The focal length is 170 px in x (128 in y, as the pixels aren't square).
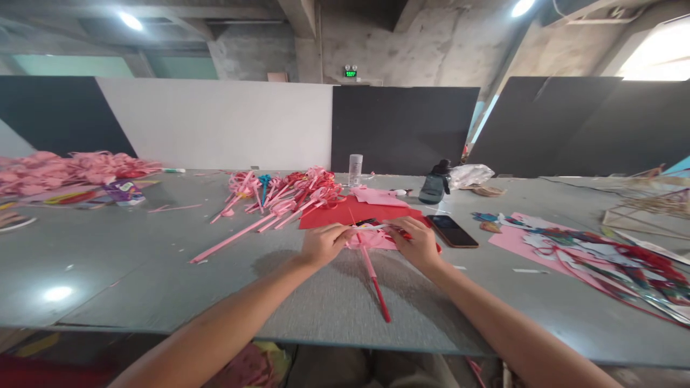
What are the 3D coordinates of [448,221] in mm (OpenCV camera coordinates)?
(349, 116, 561)

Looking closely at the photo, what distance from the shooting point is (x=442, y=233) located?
0.500 metres

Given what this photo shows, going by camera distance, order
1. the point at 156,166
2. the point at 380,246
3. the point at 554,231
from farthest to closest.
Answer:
the point at 156,166
the point at 554,231
the point at 380,246

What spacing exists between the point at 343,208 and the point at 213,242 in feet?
1.305

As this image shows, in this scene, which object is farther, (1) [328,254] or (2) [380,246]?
(2) [380,246]

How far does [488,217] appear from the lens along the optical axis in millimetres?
603

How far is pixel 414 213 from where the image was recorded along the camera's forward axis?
1.975 feet

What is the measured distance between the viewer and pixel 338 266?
0.383 m

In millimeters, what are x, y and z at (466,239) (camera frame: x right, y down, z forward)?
(350, 167, 478)

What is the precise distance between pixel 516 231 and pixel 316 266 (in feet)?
2.077

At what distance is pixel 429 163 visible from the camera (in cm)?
98.7

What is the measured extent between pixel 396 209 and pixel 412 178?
43.9 centimetres

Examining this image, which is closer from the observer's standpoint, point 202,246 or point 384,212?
point 202,246

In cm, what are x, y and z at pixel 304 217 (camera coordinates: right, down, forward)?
(-12.8, 9.9, 56.6)

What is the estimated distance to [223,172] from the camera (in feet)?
3.400

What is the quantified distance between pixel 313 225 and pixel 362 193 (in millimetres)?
302

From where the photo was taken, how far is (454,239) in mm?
474

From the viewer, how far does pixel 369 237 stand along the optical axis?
0.475 m

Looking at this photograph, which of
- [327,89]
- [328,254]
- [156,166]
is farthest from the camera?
[156,166]

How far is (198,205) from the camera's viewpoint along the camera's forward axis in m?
0.650

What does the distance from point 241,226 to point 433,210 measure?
26.16 inches

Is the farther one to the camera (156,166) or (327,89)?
(156,166)

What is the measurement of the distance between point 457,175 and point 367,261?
0.731 m
